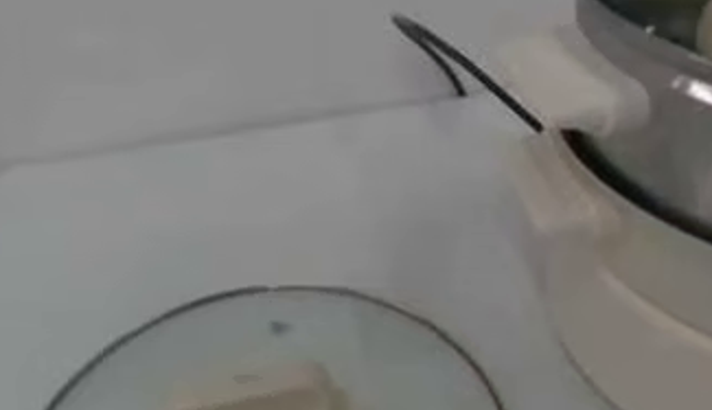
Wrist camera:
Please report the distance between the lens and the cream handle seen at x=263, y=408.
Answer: 0.367 m
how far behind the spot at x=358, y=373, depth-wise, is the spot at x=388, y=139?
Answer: 0.222 m
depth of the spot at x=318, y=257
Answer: 0.521 m
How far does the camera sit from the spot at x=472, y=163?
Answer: 0.613 m
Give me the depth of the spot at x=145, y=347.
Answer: 0.453 m
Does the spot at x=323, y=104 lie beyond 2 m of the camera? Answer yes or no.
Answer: no
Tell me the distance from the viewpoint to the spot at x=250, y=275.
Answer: 0.509 m
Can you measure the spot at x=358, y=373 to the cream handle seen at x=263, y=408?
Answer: 0.079 m
